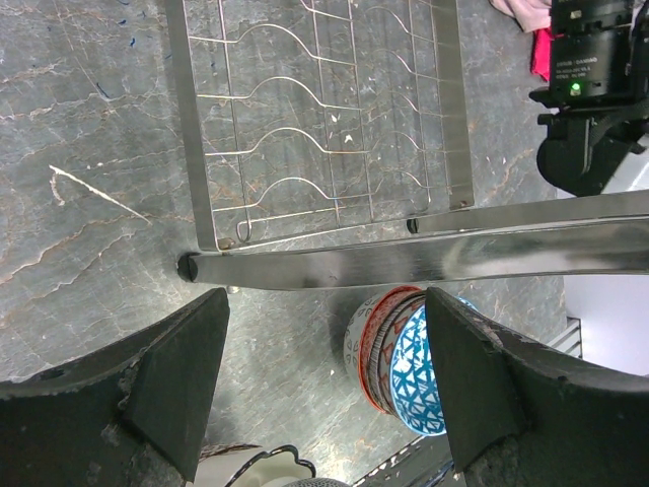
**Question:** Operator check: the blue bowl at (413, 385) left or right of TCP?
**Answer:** right

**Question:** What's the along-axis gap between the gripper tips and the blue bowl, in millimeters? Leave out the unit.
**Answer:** 29

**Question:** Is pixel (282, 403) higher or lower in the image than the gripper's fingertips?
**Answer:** lower

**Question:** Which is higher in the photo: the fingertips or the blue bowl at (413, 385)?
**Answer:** the fingertips

